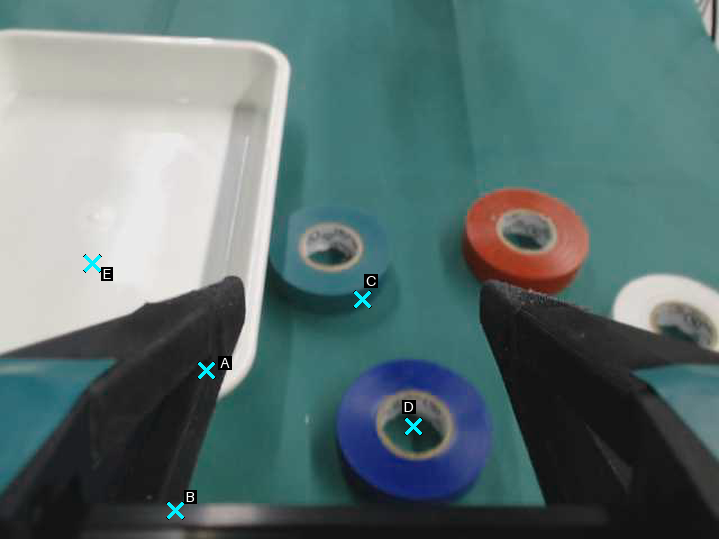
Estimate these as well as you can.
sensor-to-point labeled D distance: 0.360 m.
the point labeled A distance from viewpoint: 0.145 m.
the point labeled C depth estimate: 0.402 m.
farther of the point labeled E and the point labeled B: The point labeled E.
